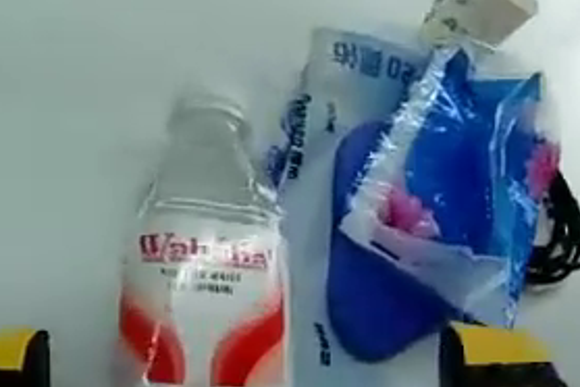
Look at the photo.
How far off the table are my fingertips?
I'd estimate 1.6 inches.

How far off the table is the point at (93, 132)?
Its height is 0.0 inches.

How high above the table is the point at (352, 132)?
Its height is 0.9 inches.

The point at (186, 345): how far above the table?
It's 2.2 inches up.

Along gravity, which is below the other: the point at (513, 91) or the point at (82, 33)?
The point at (82, 33) is lower.

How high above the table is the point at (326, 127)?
Its height is 0.8 inches.

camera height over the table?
It's 6.6 inches up.

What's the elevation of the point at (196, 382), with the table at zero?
It's 2.2 inches up.

